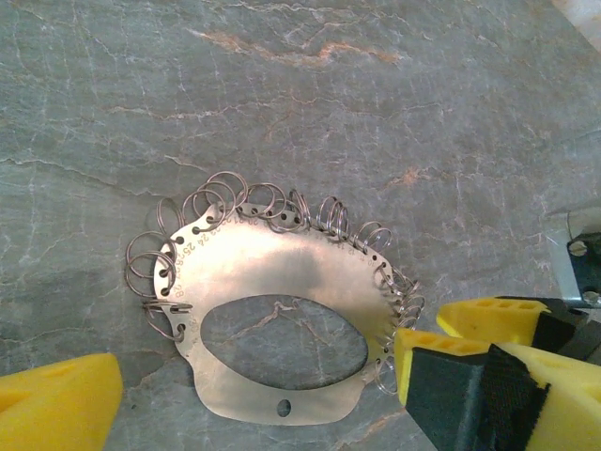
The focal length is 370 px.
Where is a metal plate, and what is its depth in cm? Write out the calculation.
Position in the image: (238, 260)
Edge pixels: (253, 422), (291, 233)
Size in pixels = √((291 − 253)² + (422 − 233)²) = 193 px
Actual size ≈ 10.7 cm
Depth = focal length × actual size / size in pixels = 370 × 10.7 / 193 = 20.5 cm
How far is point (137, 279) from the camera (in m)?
0.18
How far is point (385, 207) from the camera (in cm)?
27.3
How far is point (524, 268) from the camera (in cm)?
35.9
